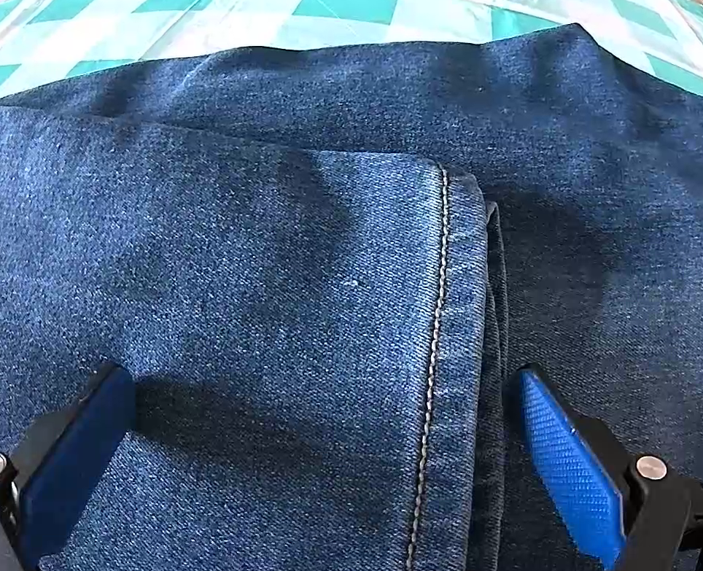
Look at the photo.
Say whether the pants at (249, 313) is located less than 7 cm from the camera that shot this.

no

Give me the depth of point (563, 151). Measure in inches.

about 6 in

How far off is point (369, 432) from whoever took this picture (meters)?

about 0.10 m

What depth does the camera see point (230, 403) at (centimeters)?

about 10 cm

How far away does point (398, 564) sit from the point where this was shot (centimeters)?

about 9 cm

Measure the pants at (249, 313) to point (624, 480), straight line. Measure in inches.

about 4 in

